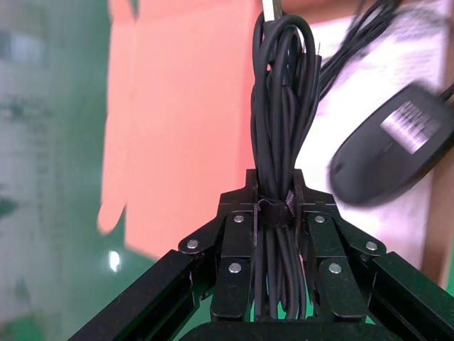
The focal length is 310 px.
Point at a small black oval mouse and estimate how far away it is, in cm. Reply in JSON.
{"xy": [399, 142], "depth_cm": 22.2}
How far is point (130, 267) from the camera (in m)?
0.466
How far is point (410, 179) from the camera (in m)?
0.219
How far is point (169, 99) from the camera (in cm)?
35.9
